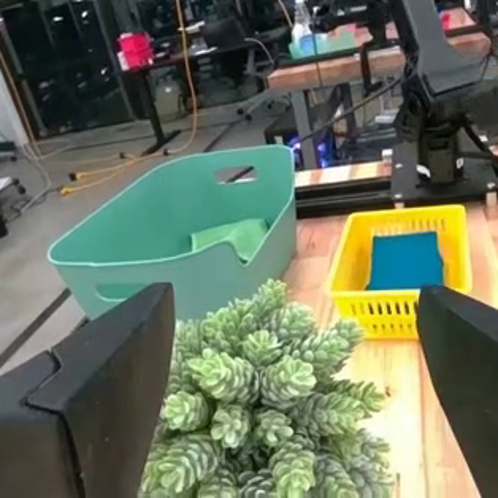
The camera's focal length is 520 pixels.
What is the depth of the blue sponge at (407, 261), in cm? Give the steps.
Actual span ~ 6.5 cm
Endpoints: (371, 265), (442, 258)
Span in the image = sqrt((442 - 371)**2 + (265 - 258)**2) = 71 px
Depth = focal length * actual span / span in the image = 520 * 6.5 / 71 = 47.6 cm
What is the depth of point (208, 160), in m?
0.661
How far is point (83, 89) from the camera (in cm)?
532.0
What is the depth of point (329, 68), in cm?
186.1
